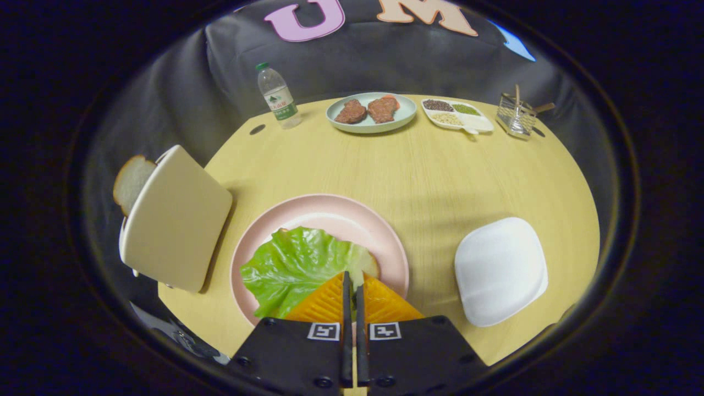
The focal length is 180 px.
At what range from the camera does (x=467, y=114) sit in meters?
0.329

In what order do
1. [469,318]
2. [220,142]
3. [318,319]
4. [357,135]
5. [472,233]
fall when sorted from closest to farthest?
[318,319], [469,318], [472,233], [357,135], [220,142]

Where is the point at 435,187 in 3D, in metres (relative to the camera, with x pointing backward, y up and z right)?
(-0.245, 0.030, 0.116)

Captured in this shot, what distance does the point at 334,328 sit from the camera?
0.064 metres

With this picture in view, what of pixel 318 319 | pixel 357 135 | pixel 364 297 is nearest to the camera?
pixel 318 319

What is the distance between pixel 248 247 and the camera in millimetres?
204

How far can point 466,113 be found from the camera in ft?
1.086

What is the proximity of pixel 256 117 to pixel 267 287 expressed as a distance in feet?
2.310

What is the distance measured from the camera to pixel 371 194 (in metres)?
0.253

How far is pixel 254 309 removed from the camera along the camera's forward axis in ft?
0.506

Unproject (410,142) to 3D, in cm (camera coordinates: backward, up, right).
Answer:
(-31.2, 13.6, 10.1)

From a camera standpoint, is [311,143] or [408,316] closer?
[408,316]

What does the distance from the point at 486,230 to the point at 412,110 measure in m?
0.327

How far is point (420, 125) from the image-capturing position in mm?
344

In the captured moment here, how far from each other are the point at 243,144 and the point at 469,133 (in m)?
0.593

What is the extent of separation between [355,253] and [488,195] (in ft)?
0.718

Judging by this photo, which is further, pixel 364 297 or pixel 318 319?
pixel 364 297

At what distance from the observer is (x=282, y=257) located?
0.178m

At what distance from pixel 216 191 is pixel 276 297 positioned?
0.211 metres

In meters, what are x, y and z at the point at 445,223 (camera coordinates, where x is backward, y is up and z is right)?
(-0.211, -0.026, 0.113)

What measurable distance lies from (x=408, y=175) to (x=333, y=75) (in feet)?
1.842

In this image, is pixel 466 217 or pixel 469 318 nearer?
pixel 469 318

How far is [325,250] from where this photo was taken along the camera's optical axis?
0.182 meters
